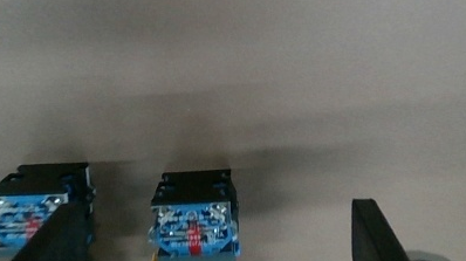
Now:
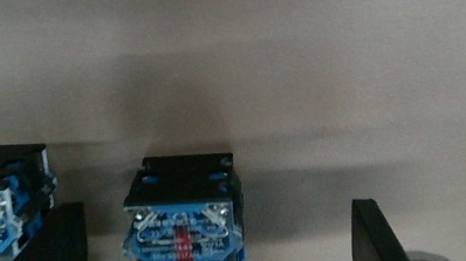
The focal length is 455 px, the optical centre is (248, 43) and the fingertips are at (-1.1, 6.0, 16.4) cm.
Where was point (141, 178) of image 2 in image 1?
[161, 187]
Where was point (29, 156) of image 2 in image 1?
[78, 171]
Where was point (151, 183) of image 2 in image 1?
[169, 190]
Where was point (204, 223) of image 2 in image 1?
[209, 218]
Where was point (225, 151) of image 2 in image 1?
[225, 167]
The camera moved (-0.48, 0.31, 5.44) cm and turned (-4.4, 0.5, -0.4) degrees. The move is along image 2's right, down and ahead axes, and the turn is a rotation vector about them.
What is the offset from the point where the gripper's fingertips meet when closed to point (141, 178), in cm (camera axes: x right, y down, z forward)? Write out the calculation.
Same point in image 1: (161, 187)
Lens distortion: small
Corrected for the turn = (161, 187) rotated by (4.4, -0.5, 0.4) degrees = (158, 149)
Parallax in y = 149 - 178 = -29 px
Pixels from centre = 149 - 43 = 106 px
Depth = (focal length * move down - pixels from centre * move ahead) / parallax = (455 * 0.31 - 106 * 5.44) / (-29) = (141.05 - 576.64) / (-29) = -435.59 / (-29) = 15.0 cm
Right of the camera = (x - centre x) * depth / focal length = (141 - 248) * 15.0 / 455 = -3.5 cm
Down from the camera = (y - centre y) * depth / focal length = (178 - 43) * 15.0 / 455 = 4.5 cm
Offset = (right, down, depth) - fingertips = (-3.5, 4.5, 15.0) - (-1.1, 6.0, 16.4) = (-2.4, -1.5, -1.4) cm
Between the fingers? maybe
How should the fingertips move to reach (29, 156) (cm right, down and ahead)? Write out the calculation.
Same point in image 1: (78, 171)
Lens distortion: small
Corrected for the turn = (78, 171) rotated by (4.4, -0.5, 0.4) degrees = (76, 133)
Parallax in x = 76 - 29 = 47 px
Pixels from centre = 76 - 248 = -172 px
Depth = (focal length * move right - pixels from centre * move ahead) / parallax = (455 * (-0.48) - (-172) * 5.44) / 47 = (-218.4 - (-935.68)) / 47 = 717.28 / 47 = 15.3 cm
Right of the camera = (x - centre x) * depth / focal length = (29 - 248) * 15.3 / 455 = -7.4 cm
Down from the camera = (y - centre y) * depth / focal length = (156 - 43) * 15.3 / 455 = 3.8 cm
Offset = (right, down, depth) - fingertips = (-7.4, 3.8, 15.3) - (-1.1, 6.0, 16.4) = (-6.3, -2.2, -1.1) cm
Between the fingers? no
